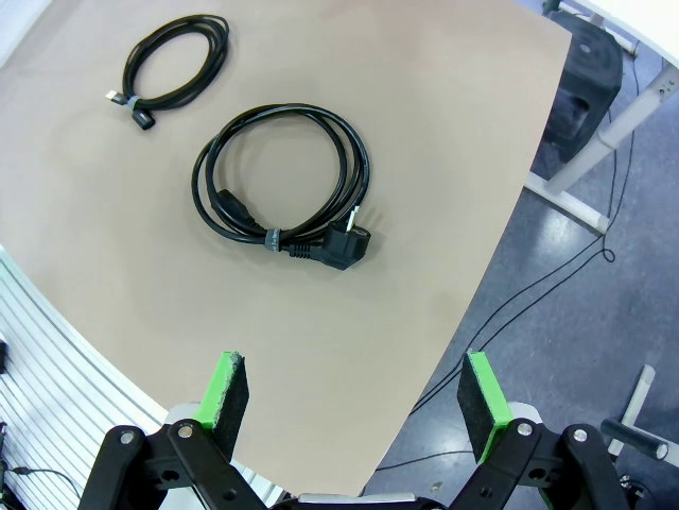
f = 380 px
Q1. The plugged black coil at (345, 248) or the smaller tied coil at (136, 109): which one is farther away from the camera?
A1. smaller tied coil

